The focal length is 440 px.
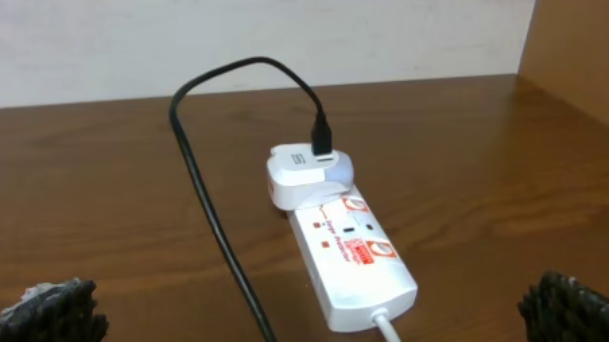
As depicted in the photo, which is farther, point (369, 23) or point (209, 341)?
point (369, 23)

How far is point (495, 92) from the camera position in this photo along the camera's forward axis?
0.65 m

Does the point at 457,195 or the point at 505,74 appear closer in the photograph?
the point at 457,195

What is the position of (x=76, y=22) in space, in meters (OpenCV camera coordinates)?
(-0.277, -0.181, 0.521)

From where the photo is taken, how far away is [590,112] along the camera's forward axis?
23.21 inches

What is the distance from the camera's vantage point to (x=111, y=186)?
1.371ft

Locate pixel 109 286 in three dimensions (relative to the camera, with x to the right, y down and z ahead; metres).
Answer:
(-0.139, 0.082, 0.313)

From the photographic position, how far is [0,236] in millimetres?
356

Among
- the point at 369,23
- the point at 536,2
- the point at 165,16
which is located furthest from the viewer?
the point at 536,2

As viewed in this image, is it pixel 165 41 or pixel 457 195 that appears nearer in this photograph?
pixel 457 195

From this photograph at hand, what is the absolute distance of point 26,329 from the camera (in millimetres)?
74

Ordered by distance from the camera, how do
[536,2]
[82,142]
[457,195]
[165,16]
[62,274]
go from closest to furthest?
[62,274]
[457,195]
[82,142]
[165,16]
[536,2]

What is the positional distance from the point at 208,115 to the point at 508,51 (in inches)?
19.28

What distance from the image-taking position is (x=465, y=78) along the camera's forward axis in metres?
0.69

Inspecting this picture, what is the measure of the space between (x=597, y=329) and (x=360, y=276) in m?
0.22

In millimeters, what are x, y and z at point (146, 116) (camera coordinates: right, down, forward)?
(-200, -69, 548)

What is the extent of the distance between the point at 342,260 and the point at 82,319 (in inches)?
8.99

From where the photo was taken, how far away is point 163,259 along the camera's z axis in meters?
0.34

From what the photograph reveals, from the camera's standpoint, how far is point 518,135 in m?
0.53

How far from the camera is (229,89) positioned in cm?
61.9

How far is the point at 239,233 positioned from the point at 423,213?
16.6 cm

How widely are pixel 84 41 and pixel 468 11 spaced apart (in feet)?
1.75

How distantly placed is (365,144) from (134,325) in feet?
1.01
